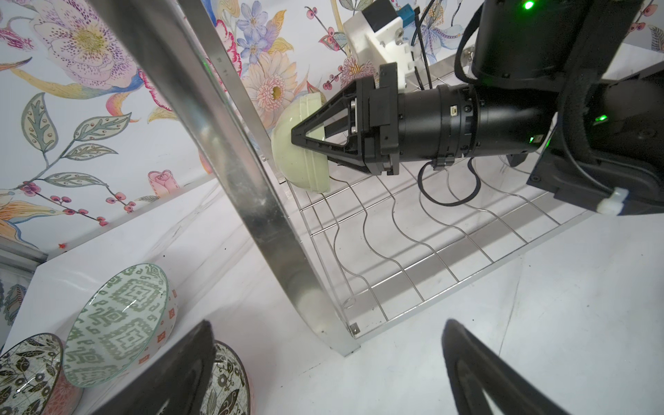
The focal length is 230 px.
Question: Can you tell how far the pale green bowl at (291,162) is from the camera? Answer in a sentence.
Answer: The camera is separated from the pale green bowl at (291,162) by 26.8 cm.

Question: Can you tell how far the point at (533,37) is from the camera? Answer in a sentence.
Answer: The camera is separated from the point at (533,37) by 12.9 cm.

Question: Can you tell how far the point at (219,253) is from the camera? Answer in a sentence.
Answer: The camera is separated from the point at (219,253) by 34.9 cm.

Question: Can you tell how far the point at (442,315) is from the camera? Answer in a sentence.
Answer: The camera is separated from the point at (442,315) by 24.3 cm.

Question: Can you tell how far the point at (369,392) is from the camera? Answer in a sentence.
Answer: The camera is separated from the point at (369,392) by 22.1 cm.

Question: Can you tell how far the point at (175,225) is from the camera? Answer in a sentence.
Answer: The camera is separated from the point at (175,225) by 40.4 cm.

